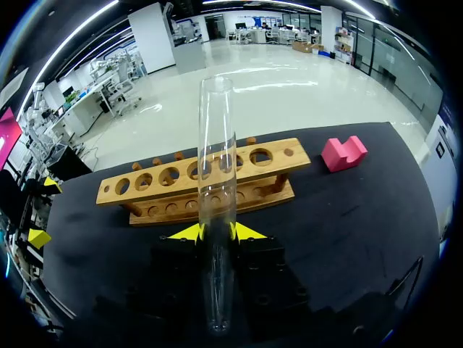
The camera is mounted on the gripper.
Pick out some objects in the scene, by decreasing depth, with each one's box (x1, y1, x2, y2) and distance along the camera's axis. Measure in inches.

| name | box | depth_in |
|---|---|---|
| white office chair | [107, 60, 142, 115] | 85.2 |
| pink foam block | [321, 136, 368, 172] | 7.2 |
| wooden test tube rack | [96, 138, 310, 226] | 5.2 |

